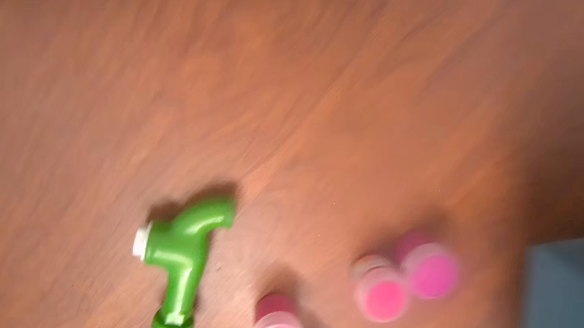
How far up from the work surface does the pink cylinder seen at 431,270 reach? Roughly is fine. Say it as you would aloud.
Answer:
Three centimetres.
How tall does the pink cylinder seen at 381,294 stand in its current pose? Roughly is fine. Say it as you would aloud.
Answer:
Three centimetres.
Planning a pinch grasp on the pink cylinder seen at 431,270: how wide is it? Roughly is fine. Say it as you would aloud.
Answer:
Three centimetres.
